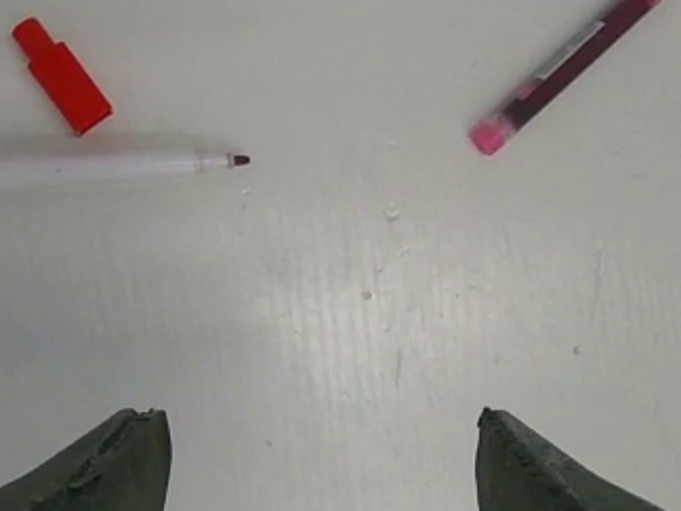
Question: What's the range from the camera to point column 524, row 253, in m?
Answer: 0.284 m

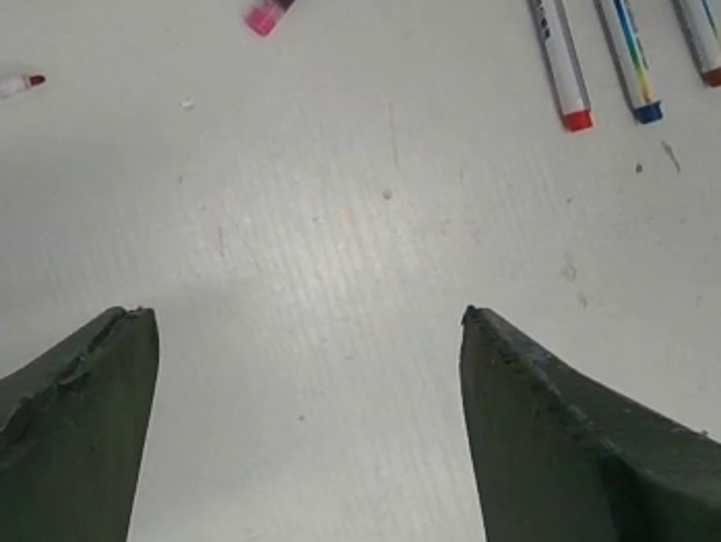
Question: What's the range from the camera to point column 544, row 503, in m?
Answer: 0.098 m

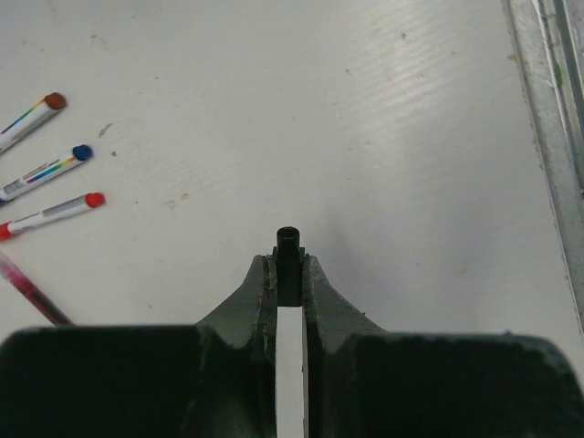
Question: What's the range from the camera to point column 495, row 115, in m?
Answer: 0.159 m

